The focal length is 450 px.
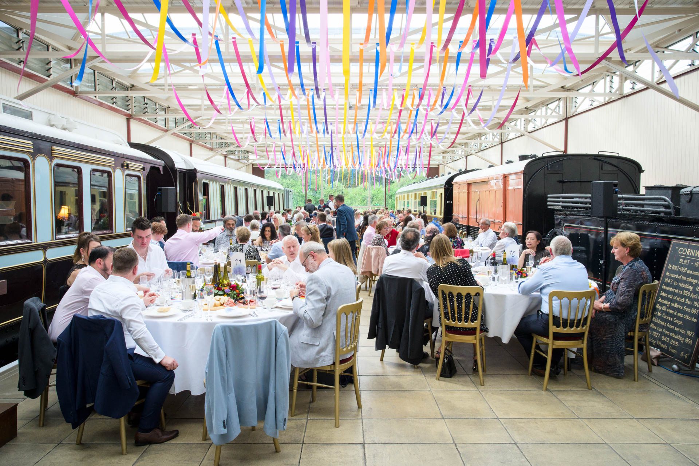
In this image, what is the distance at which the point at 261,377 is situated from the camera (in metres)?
2.94

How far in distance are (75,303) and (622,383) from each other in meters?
4.77

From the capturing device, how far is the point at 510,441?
3.19 meters

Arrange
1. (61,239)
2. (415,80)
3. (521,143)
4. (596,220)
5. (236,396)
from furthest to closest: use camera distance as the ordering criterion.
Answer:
(521,143), (415,80), (596,220), (61,239), (236,396)

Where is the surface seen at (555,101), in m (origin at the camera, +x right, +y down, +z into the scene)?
(7.69, -4.91, 16.94)

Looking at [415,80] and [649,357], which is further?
[415,80]

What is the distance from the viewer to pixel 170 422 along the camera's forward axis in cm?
348

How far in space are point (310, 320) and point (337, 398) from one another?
0.62 metres

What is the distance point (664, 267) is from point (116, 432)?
5.47 metres

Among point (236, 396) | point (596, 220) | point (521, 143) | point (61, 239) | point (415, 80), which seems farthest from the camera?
point (521, 143)

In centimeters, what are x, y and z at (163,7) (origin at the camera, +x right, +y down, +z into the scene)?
(-187, -227, 456)

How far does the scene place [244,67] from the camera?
13.4 meters

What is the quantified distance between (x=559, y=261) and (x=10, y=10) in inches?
379

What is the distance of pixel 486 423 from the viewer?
3.46 meters

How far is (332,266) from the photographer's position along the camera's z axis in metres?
3.63

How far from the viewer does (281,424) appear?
9.66ft

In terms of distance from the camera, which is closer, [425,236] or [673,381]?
[673,381]

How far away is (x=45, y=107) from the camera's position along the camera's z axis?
1077cm

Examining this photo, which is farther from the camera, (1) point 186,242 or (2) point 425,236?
(2) point 425,236

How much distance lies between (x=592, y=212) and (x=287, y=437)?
5295mm

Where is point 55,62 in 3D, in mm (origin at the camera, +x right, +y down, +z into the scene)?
(-7302, -4237, 11281)

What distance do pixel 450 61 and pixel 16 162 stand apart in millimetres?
9554

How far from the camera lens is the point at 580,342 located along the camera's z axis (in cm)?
420
